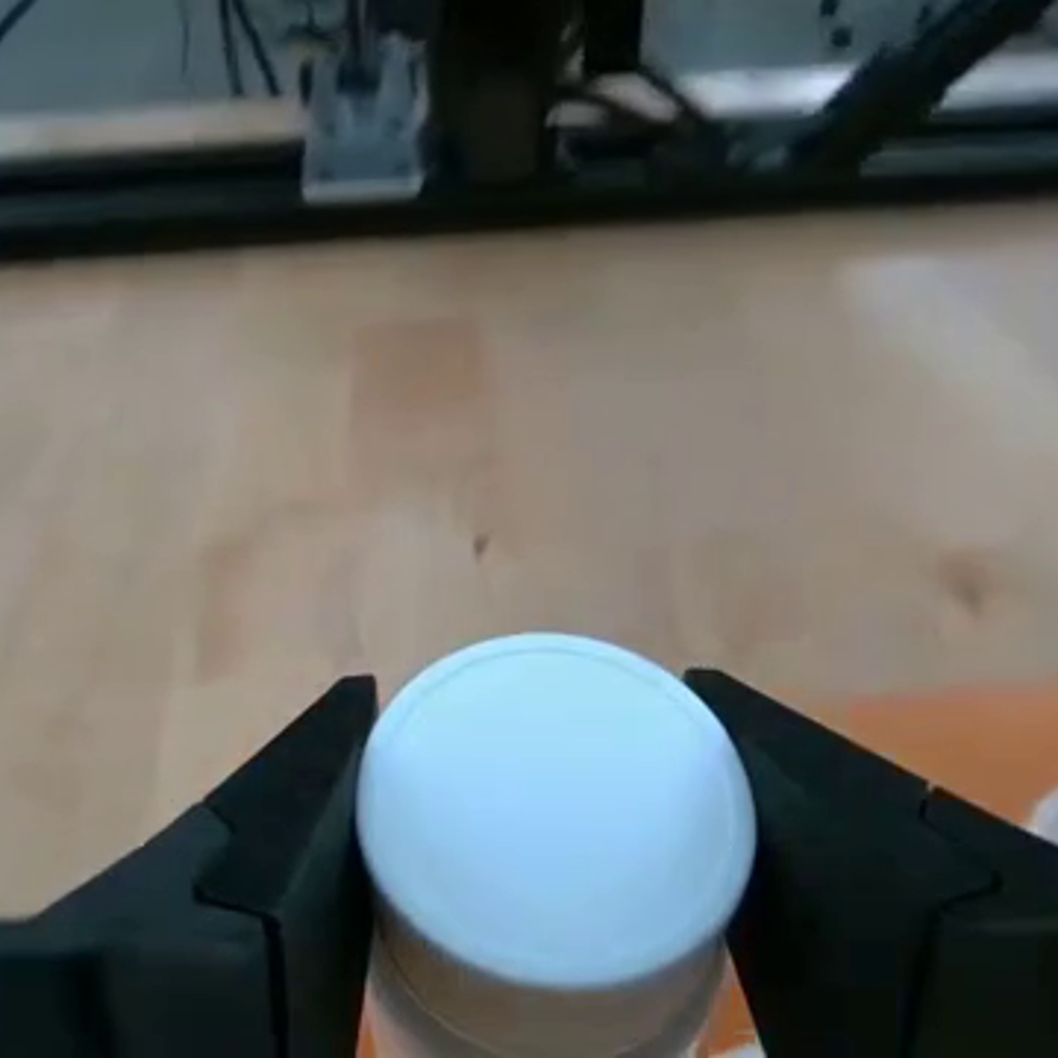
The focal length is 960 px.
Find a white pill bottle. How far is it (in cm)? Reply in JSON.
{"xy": [553, 806], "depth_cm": 8.0}
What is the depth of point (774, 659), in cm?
23.7
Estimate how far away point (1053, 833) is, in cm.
13.9
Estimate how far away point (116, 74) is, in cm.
284.5
